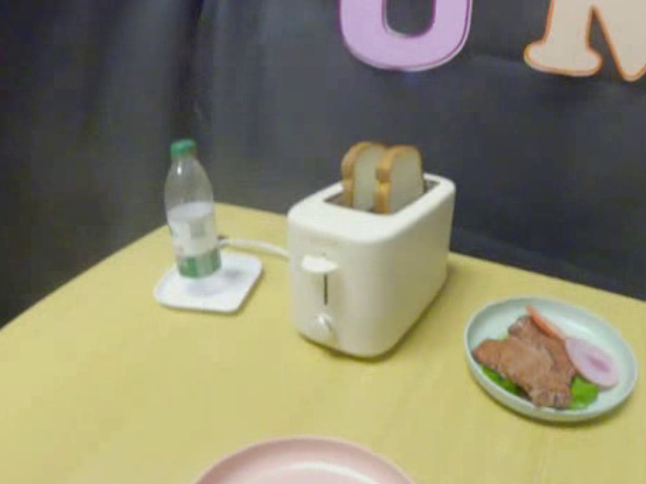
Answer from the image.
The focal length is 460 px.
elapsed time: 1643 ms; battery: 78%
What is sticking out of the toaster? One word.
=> Bread
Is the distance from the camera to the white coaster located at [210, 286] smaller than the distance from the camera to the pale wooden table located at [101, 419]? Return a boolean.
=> false
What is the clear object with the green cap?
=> A plastic bottle
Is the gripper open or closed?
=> The gripper isn't visible in the photo, so I can't tell.
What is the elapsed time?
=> The elapsed time is 1643 ms.
